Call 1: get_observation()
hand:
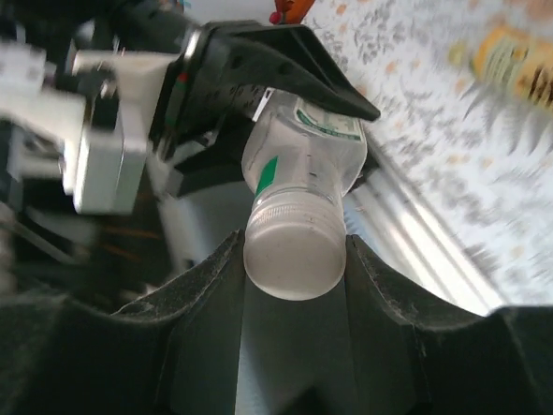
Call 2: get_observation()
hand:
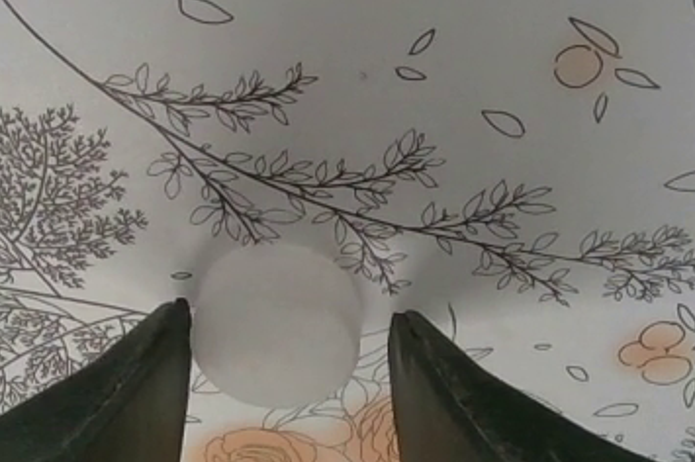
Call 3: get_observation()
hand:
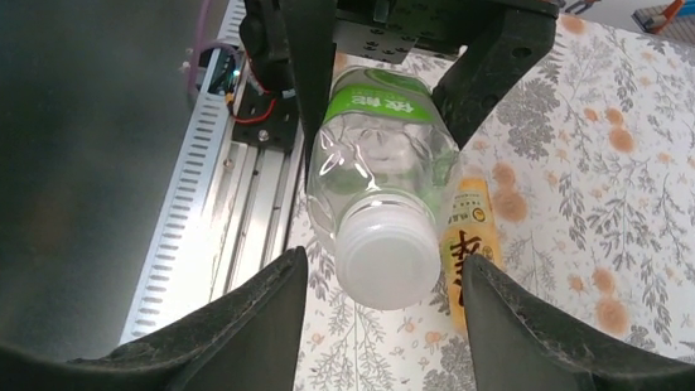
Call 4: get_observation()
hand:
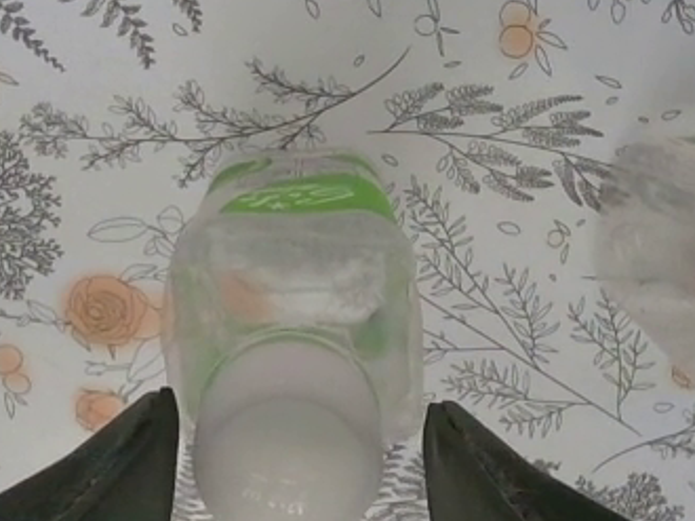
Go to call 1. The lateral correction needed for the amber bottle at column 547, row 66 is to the right.
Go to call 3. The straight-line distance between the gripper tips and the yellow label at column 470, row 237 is 371 millimeters.
